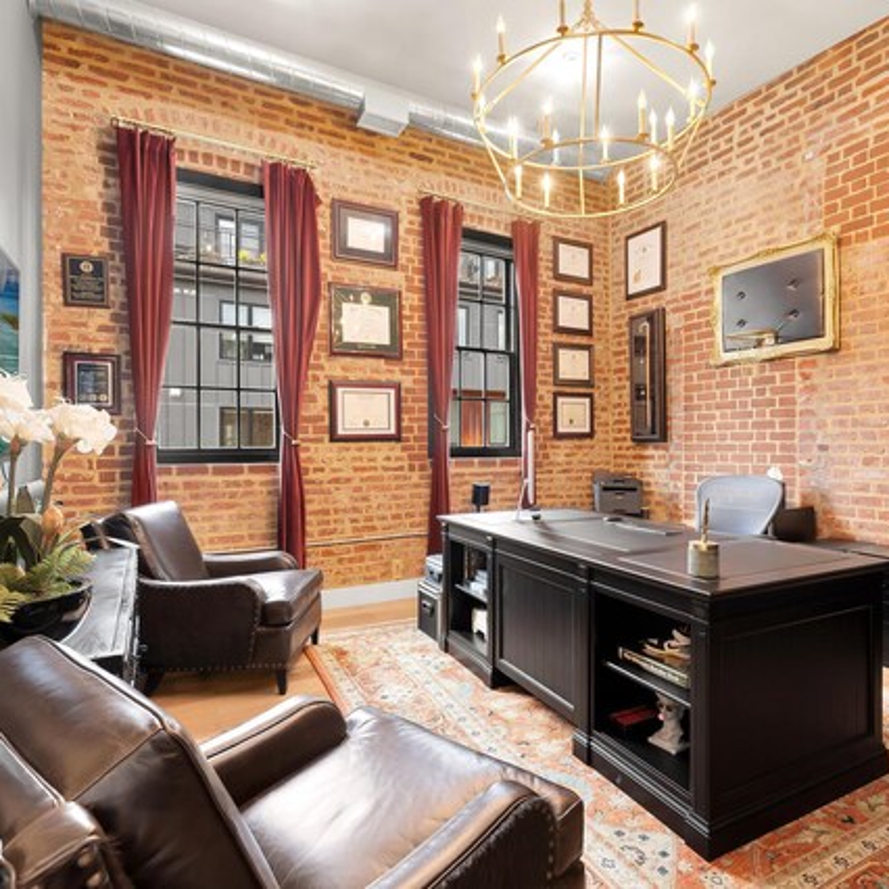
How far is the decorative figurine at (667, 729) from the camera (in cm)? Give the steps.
Edge pixels: (668, 697), (668, 753)
Actual size ≈ 20.5 cm
Size in pixels = 753 − 697 = 56 px
Focal length ≈ 600 px
Distance from the camera = focal length × actual size / size in pixels = 600 × 20.5 / 56 = 219.6 cm
